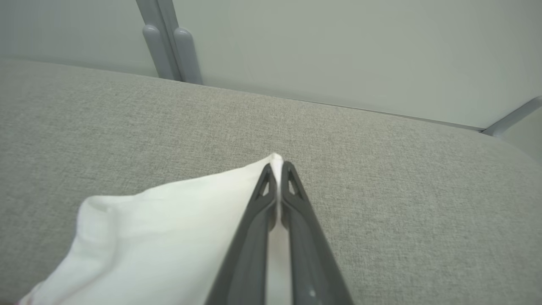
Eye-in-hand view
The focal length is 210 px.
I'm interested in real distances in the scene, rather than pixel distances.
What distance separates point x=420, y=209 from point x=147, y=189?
approximately 20.2 centimeters
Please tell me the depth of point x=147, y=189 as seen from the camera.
approximately 13.8 centimeters
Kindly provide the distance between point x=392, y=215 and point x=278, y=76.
approximately 44.6 centimeters
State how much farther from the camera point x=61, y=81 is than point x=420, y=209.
approximately 2.7 centimeters
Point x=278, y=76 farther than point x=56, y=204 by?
approximately 40.2 centimeters
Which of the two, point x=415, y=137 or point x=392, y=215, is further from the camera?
point x=415, y=137
